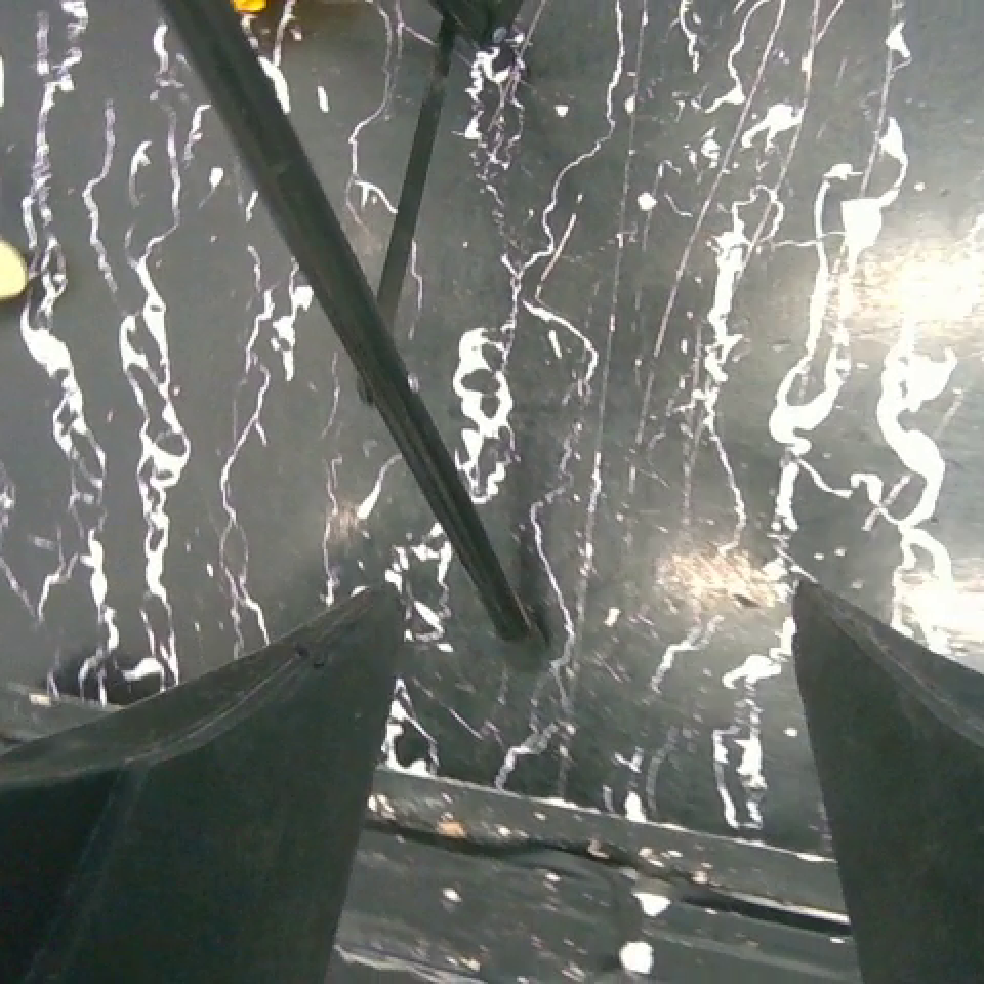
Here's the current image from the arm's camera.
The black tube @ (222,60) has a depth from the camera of fifteen centimetres.
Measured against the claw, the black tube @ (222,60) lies left.
